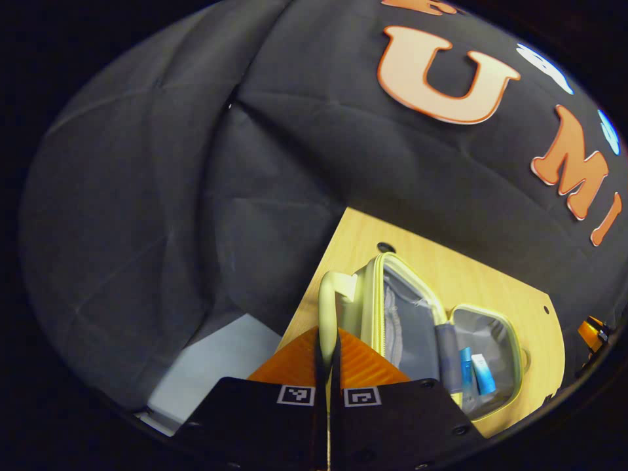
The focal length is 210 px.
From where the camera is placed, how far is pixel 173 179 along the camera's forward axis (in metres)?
0.41

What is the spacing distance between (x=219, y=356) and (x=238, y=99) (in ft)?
3.78

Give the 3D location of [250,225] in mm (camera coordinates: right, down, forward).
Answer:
(-222, -39, 706)

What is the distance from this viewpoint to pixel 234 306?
0.98m

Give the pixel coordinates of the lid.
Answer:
[498,342]

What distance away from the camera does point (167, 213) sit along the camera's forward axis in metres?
0.44

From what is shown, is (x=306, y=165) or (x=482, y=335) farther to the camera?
(x=306, y=165)

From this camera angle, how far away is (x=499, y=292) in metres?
0.48

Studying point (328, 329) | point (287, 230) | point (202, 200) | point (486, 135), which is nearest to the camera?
point (328, 329)

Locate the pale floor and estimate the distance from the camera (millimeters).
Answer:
[219, 357], 759 millimeters

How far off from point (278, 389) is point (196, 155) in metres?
0.57

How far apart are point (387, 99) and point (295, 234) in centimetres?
56.9

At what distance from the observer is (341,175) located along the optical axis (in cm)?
58.1

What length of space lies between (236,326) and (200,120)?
1017 mm

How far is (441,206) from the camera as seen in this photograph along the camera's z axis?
1.746 ft

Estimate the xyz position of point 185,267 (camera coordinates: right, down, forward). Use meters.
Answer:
(-0.419, 0.114, 0.582)

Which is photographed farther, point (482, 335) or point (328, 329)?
point (482, 335)

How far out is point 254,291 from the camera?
2.958 ft

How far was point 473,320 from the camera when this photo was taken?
0.33 m
